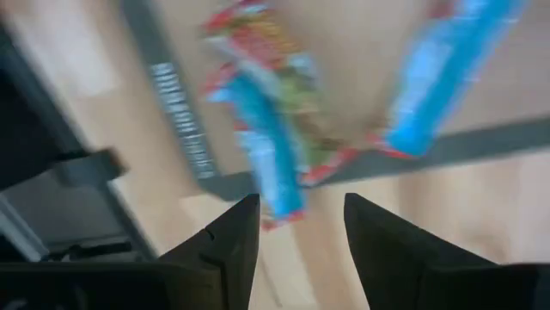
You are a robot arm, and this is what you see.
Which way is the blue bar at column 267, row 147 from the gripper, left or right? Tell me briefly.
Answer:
Easy: left.
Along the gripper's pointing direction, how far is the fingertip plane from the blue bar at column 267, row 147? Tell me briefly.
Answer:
Looks like 87 mm.
